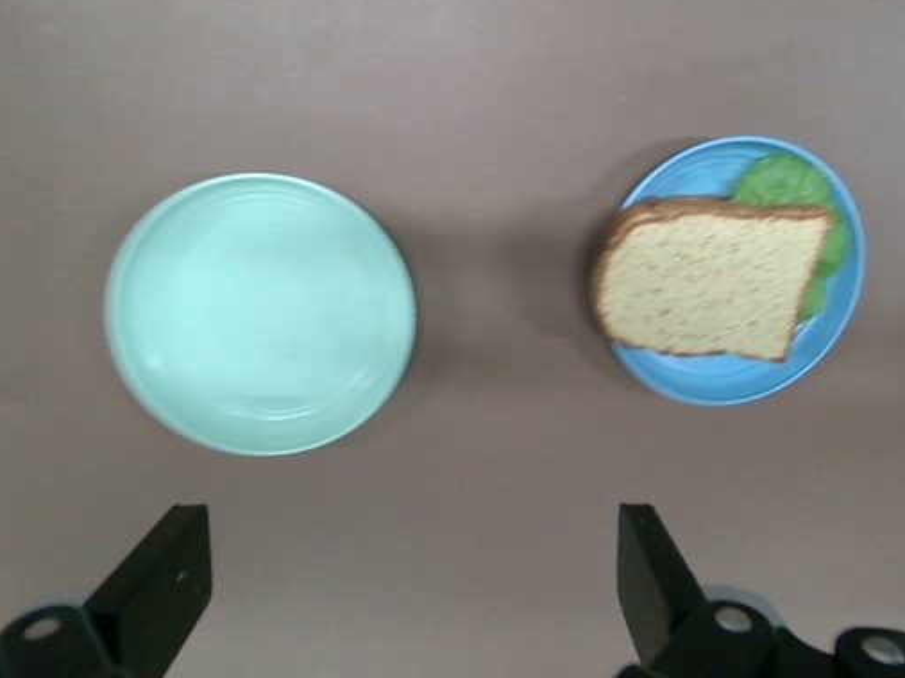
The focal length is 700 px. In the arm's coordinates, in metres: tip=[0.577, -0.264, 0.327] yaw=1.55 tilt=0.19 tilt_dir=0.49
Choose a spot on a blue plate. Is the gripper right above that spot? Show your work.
Blue plate: at (262, 297)
Where the gripper would land: (399, 227)
Gap right in the image ≈ -0.097 m
Gap up in the image ≈ -0.044 m
Image right, in the arm's axes = (cos(yaw), sin(yaw)) = (cos(1.55), sin(1.55)) = (0.021, 1.000)
Image up, in the arm's axes = (-sin(yaw), cos(yaw)) = (-1.000, 0.021)
Move = gap right × image right + gap up × image up = -0.097 × (0.021, 1.000) + (-0.044) × (-1.000, 0.021) = (0.042, -0.098) m
Target = tip + move = (0.577, -0.264) + (0.042, -0.098) = (0.619, -0.362) m
Length of the move = √(0.042² + (-0.098)²) = 0.107 m
Lined up (within 0.02 m)? 0.107 ≥ 0.02, so no
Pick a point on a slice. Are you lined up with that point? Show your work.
Slice: at (698, 276)
Where the gripper would land: (399, 227)
Gap right in the image ≈ 0.201 m
Gap up in the image ≈ -0.033 m
Image right, in the arm's axes = (cos(yaw), sin(yaw)) = (cos(1.55), sin(1.55)) = (0.021, 1.000)
Image up, in the arm's axes = (-sin(yaw), cos(yaw)) = (-1.000, 0.021)
Move = gap right × image right + gap up × image up = 0.201 × (0.021, 1.000) + (-0.033) × (-1.000, 0.021) = (0.037, 0.200) m
Target = tip + move = (0.577, -0.264) + (0.037, 0.200) = (0.614, -0.064) m
Length of the move = √(0.037² + 0.200²) = 0.203 m
Lined up (within 0.02 m)? 0.203 ≥ 0.02, so no
